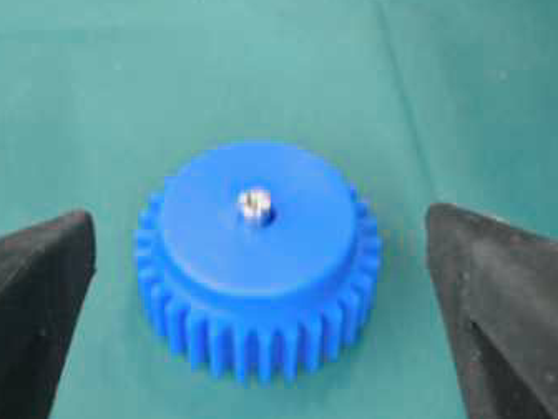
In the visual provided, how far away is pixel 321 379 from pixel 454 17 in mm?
219

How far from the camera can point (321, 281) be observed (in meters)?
0.38

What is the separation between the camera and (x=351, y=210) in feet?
1.31

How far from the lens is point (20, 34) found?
0.52m

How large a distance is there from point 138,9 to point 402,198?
17.2cm

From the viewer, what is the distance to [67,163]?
18.10 inches

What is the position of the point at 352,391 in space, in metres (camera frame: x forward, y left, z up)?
(0.396, -0.027, -0.066)

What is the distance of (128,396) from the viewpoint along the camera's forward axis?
1.300ft

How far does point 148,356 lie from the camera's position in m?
0.41

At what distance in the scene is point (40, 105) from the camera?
483 mm

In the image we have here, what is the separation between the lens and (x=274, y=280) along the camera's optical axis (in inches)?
14.80

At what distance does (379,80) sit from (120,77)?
0.393ft

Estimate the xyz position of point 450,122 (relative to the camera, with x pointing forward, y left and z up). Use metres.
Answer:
(0.483, -0.077, 0.039)

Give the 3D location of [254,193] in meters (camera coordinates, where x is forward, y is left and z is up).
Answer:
(0.395, 0.009, 0.006)

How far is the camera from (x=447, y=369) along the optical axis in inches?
15.85

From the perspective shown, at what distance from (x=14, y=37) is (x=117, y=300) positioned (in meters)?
0.16

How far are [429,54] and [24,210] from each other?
0.669 ft

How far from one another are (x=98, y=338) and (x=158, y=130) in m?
0.10
